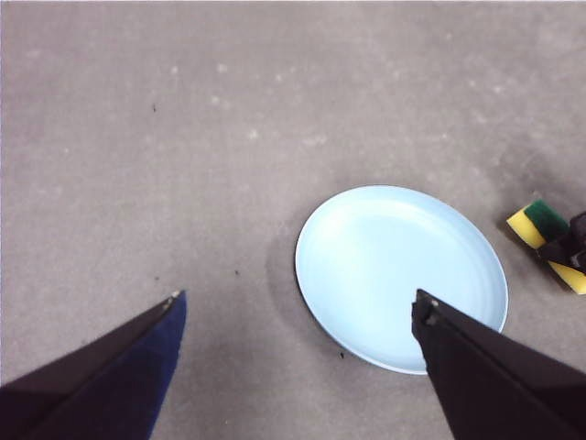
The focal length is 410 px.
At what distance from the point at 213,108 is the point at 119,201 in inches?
7.12

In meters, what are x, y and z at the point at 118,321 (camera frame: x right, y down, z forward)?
(-0.154, 0.085, 0.354)

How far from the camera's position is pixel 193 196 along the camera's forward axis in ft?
1.462

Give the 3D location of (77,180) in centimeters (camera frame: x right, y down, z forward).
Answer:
(-23.5, -4.3, 44.1)

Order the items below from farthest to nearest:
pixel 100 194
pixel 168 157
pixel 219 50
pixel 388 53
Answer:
1. pixel 388 53
2. pixel 219 50
3. pixel 168 157
4. pixel 100 194

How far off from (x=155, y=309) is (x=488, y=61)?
72.0 cm

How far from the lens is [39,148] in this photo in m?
0.462

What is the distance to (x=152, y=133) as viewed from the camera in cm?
49.7

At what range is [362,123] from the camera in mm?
553

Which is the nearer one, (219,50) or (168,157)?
(168,157)

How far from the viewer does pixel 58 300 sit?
0.359 m

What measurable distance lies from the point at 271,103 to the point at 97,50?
0.259 meters

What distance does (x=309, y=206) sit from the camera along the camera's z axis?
456mm

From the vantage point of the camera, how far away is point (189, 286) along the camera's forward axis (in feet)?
1.251

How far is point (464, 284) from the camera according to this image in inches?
16.01

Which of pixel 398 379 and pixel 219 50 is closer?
pixel 398 379

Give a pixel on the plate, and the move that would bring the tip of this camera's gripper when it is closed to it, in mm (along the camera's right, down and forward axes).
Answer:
(394, 270), offset (93, 23, 278)

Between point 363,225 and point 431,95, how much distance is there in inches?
10.99
